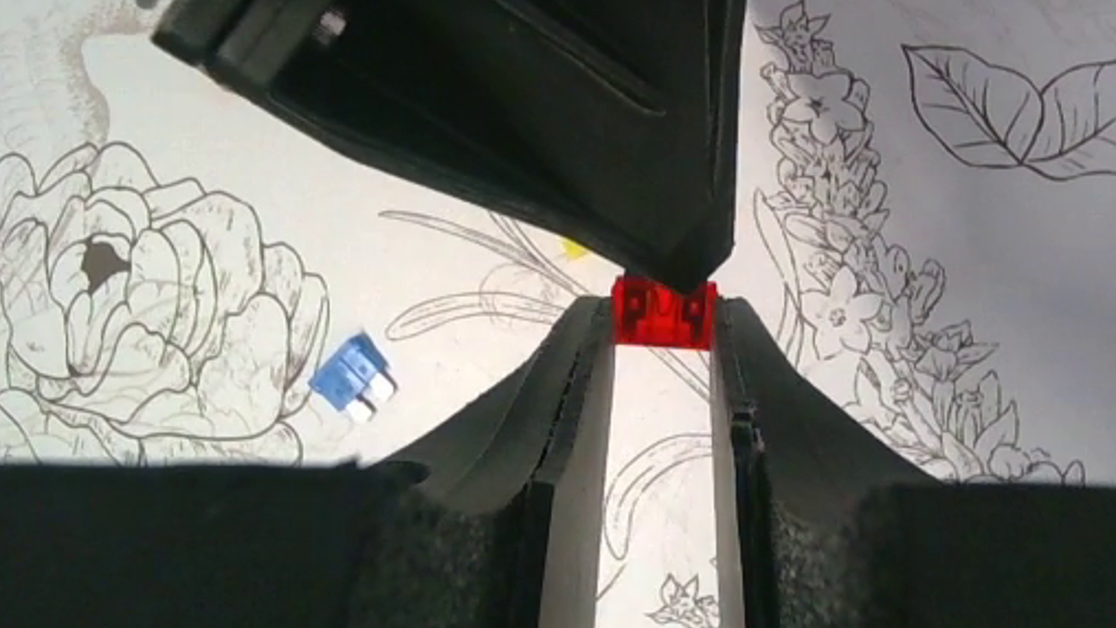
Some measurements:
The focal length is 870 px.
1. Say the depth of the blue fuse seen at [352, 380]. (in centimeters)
24.1 cm
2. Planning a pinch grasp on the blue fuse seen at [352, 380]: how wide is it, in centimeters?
2.0 cm
